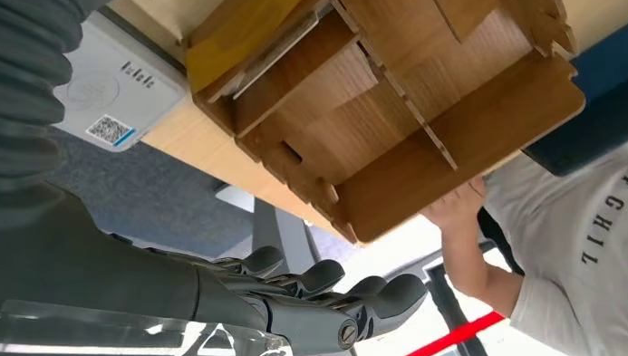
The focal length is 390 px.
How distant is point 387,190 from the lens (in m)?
0.320

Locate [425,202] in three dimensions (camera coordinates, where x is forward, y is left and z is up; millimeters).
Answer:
(297, -86, -19)

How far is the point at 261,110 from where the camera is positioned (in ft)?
0.828

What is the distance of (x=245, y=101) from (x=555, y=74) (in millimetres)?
220

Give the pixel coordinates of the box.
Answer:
[410,83]

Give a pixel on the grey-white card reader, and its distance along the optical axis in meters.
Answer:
(110, 103), 0.267 meters

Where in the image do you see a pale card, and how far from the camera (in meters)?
(275, 46), 0.226 meters

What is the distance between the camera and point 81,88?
25.1 centimetres

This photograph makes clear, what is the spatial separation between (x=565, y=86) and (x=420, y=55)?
0.104 meters

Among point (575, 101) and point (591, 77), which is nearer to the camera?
point (575, 101)

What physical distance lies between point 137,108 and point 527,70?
0.285 metres

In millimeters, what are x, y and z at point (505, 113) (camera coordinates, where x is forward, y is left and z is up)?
(286, -142, 48)

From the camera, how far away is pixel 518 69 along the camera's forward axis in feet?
0.956

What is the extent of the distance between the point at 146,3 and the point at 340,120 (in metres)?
0.156

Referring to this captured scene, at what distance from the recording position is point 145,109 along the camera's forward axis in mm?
280

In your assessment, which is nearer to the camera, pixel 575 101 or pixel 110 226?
pixel 575 101

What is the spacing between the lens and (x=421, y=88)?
29.9cm

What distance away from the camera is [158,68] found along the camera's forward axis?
26.1 centimetres

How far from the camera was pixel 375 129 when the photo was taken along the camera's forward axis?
1.045 ft

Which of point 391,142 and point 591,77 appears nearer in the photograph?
point 391,142
